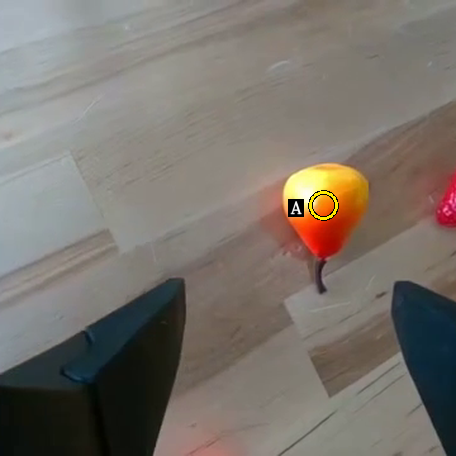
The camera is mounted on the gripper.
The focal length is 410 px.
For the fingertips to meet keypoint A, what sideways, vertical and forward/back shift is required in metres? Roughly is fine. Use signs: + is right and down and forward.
0.02, -0.01, 0.05
